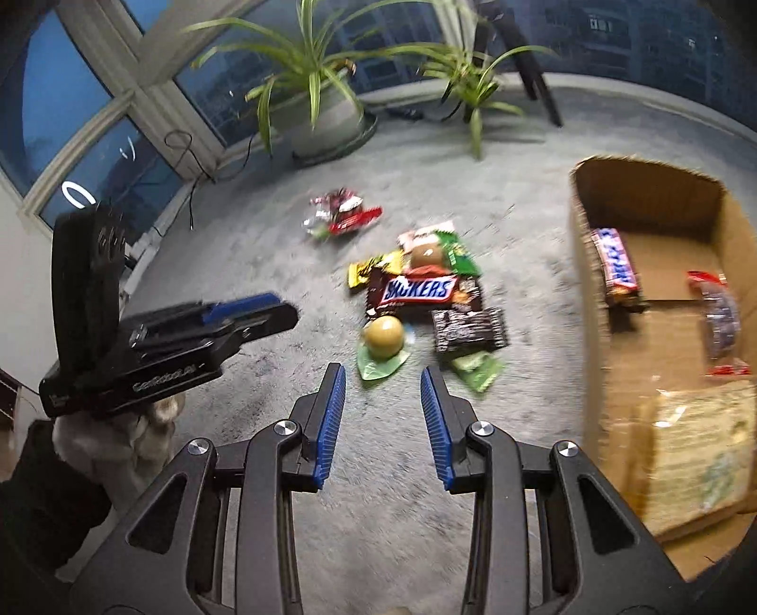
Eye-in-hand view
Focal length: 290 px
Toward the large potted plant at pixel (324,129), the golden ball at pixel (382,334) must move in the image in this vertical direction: up.
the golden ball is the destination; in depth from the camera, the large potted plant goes closer
